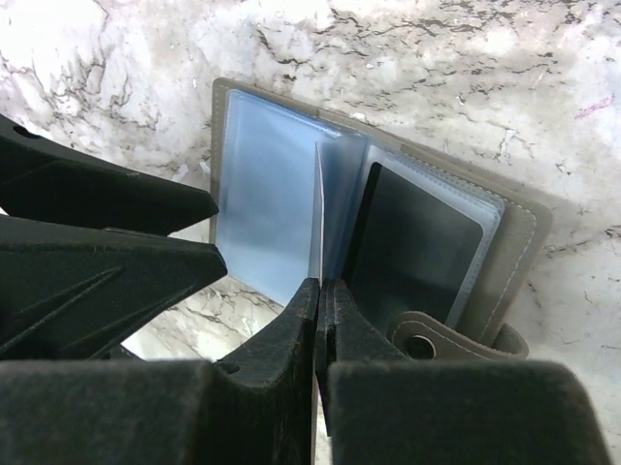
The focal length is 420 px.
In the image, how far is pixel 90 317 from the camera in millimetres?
156

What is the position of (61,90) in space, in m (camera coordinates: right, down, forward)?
(-0.172, -0.099, 0.305)

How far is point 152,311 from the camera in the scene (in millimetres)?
163

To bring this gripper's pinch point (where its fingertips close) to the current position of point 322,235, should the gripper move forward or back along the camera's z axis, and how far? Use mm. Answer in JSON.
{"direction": "forward", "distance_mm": 30}

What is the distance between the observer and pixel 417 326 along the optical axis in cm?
12.9

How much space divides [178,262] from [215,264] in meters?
0.014

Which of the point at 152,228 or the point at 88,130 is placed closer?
the point at 152,228

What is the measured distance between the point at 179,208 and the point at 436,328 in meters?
0.129

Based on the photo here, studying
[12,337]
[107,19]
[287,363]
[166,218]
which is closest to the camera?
[287,363]

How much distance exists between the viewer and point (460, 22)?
0.135 metres

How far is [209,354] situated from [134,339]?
94mm

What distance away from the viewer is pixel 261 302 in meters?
0.237

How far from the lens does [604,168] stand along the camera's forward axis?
0.121 m

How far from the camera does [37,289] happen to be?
144mm

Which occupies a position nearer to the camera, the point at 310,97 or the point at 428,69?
the point at 428,69

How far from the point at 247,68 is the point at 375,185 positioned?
8.4cm

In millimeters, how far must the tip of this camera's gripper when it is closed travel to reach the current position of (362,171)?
50

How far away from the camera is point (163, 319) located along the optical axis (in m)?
0.309

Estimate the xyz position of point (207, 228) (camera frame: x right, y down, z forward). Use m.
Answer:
(-0.057, -0.002, 0.241)

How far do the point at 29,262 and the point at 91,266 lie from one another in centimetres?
1.7

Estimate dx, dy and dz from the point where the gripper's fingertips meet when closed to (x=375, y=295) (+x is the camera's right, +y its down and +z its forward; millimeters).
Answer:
(23, 8, 31)

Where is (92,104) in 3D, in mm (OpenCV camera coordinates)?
(-142, -84, 286)

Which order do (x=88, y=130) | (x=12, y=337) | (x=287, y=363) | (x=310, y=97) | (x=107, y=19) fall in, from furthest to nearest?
1. (x=88, y=130)
2. (x=107, y=19)
3. (x=310, y=97)
4. (x=12, y=337)
5. (x=287, y=363)

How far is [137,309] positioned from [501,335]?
13.5 cm

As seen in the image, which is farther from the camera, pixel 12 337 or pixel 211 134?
pixel 211 134

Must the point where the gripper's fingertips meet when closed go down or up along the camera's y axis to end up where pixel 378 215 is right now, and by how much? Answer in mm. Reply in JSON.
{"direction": "up", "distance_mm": 26}

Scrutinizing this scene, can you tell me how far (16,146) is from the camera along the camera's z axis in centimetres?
16.9
